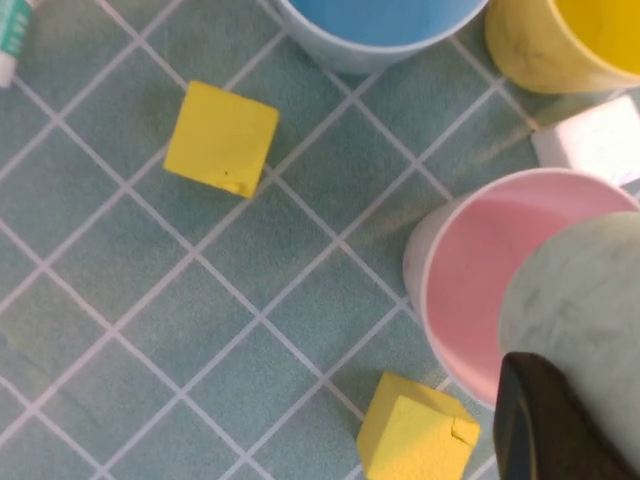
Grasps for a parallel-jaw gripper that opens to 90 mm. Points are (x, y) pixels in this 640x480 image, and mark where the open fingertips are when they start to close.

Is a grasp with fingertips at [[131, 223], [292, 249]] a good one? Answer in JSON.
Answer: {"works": false, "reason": "misses"}

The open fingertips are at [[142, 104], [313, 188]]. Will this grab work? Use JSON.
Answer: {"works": true}

